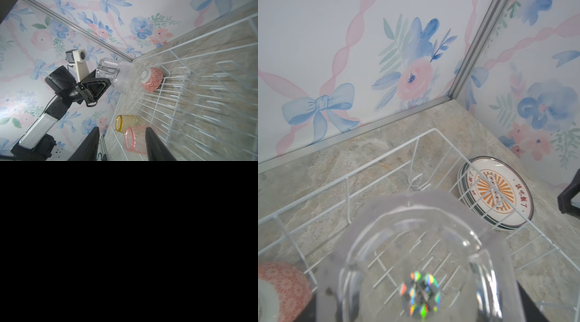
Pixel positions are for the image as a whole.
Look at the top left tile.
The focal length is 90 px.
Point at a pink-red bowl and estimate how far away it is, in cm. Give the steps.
Position in the image: (152, 79)
Edge pixels: (142, 83), (163, 74)
Apparent size = sqrt((163 - 142)**2 + (83 - 74)**2) = 23 px
Actual size ~ 9.6 cm
Depth = focal length * actual size / apparent size = 90 * 9.6 / 23 = 37.6 cm
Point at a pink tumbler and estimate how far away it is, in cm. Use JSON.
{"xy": [136, 139], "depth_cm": 26.6}
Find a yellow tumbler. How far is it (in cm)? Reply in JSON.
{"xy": [127, 122], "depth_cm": 37.8}
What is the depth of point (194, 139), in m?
0.224
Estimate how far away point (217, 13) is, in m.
0.300
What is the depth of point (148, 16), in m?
0.417
